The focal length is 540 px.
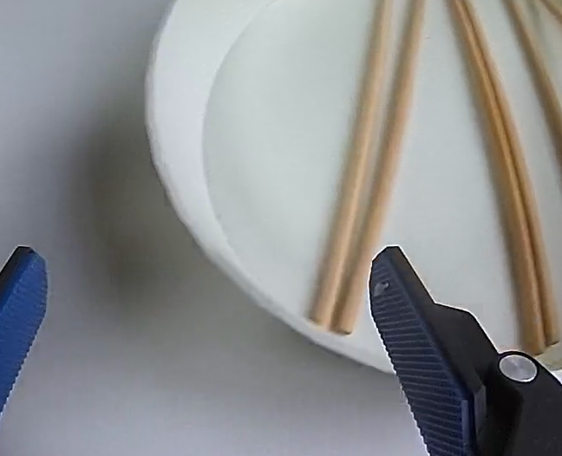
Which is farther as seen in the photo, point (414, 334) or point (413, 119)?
point (413, 119)

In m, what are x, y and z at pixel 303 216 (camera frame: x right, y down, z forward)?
(0.011, -0.005, 0.247)

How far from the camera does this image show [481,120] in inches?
10.17

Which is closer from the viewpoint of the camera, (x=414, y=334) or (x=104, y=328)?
(x=414, y=334)

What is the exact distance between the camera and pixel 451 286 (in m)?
0.226

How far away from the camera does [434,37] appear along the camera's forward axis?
28.4cm

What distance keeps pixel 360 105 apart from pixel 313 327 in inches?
5.61

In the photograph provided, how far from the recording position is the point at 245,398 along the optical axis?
0.239 metres

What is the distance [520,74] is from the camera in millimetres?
268

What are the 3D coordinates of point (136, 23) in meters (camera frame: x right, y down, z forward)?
(-0.101, -0.144, 0.348)

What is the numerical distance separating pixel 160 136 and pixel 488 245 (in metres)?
0.152

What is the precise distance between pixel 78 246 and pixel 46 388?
81mm

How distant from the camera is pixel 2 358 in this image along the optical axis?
0.087 metres

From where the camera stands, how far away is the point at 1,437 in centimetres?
23.3

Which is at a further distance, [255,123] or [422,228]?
[255,123]

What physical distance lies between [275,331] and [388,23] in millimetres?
183

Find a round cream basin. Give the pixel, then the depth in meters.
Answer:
(180,27), 0.239 meters

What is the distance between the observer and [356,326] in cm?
22.1
